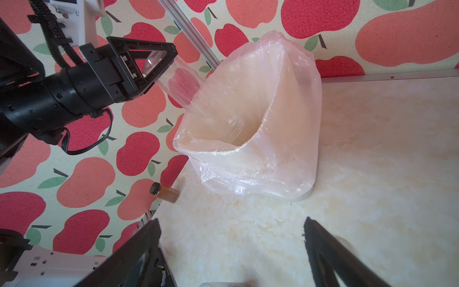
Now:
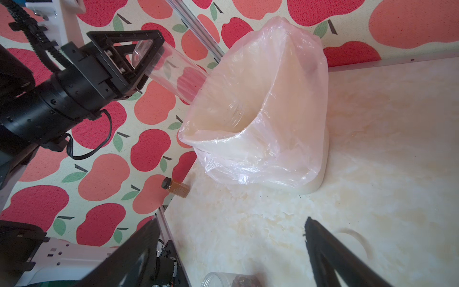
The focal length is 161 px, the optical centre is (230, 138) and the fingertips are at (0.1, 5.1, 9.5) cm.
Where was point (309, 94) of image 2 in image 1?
[304, 109]
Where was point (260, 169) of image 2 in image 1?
[259, 182]
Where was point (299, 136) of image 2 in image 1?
[295, 150]
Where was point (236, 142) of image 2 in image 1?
[236, 155]
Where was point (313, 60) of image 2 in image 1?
[308, 76]
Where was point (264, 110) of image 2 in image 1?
[264, 125]
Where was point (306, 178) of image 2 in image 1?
[300, 190]
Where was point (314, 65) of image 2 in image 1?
[309, 82]
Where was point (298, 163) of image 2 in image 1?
[294, 176]
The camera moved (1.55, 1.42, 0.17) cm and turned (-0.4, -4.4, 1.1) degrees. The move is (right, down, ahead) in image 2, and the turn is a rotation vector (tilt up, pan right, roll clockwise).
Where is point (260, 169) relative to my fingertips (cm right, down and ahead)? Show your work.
Same point in image 1: (259, 182)
Lens distortion: small, but non-square pixels can throw off triangulation
Estimated depth ≈ 20.6 cm
Right of the camera ≈ 3.9 cm
Down from the camera ≈ 3.7 cm
From the fingertips = (right, down, depth) - fingertips = (3.9, 3.7, 20.6) - (0.1, 5.1, 9.5) = (3.8, -1.4, 11.1) cm
Between the fingers? no
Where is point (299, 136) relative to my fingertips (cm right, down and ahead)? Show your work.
Same point in image 1: (295, 150)
Lens distortion: small, but non-square pixels can throw off triangulation
Estimated depth ≈ 21.2 cm
Right of the camera = (x - centre x) × depth / focal length = (299 - 230) × 21.2 / 161 = 9.1 cm
Down from the camera = (y - centre y) × depth / focal length = (136 - 138) × 21.2 / 161 = -0.3 cm
From the fingertips = (right, down, depth) - fingertips = (9.1, -0.3, 21.2) - (0.1, 5.1, 9.5) = (9.0, -5.4, 11.7) cm
Between the fingers? no
